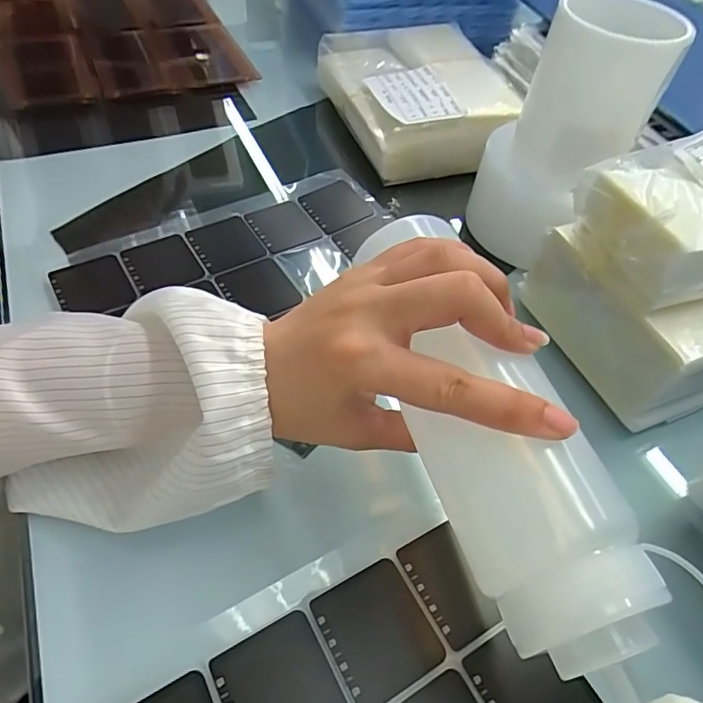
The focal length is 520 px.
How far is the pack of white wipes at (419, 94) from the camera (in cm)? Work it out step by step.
Opposite edges: (329, 99), (522, 99)
Real size ≈ 19.9 cm
Apparent size = 522 − 329 = 193 px
Depth = focal length × real size ÷ apparent size = 520 × 19.9 ÷ 193 = 53.6 cm
